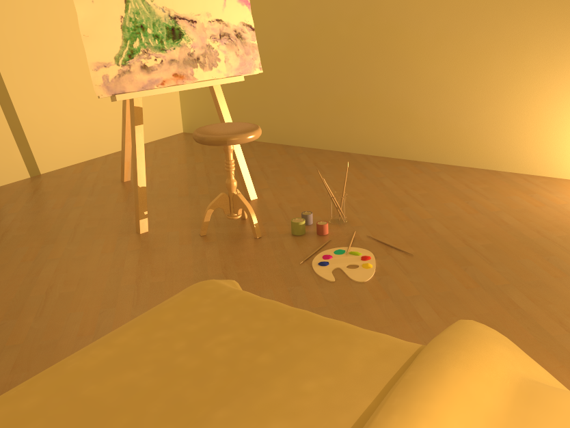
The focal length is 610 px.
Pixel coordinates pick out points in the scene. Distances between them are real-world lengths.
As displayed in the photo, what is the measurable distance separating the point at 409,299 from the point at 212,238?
1146 millimetres

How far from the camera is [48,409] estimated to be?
47.8 inches

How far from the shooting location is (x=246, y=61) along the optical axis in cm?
353

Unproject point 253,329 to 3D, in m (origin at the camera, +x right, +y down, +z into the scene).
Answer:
(-0.08, 0.28, 1.47)

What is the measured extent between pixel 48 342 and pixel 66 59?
9.44 ft

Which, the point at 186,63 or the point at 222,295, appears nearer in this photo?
the point at 222,295

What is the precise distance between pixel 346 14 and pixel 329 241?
2.00 meters

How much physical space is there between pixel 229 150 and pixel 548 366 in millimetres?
1767

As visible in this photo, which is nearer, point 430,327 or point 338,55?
point 430,327

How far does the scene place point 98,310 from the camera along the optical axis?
8.13ft

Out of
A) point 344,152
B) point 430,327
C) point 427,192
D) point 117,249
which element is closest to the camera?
point 430,327

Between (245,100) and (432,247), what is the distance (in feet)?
8.68

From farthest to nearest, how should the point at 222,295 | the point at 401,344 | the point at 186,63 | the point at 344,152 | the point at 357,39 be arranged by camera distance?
1. the point at 344,152
2. the point at 357,39
3. the point at 186,63
4. the point at 222,295
5. the point at 401,344

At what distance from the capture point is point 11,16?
410 cm

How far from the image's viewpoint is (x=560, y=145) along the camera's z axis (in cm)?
375

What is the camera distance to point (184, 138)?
5.38 m

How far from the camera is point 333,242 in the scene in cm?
302

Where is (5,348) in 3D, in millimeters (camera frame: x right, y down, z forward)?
(-1035, 498, 2232)

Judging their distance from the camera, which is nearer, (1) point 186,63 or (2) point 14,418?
(2) point 14,418

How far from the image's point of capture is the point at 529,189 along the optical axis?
3.63 meters

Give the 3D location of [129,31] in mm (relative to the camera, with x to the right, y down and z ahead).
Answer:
(-799, -939, 3091)

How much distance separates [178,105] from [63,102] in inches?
47.3

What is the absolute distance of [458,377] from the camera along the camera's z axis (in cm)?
117
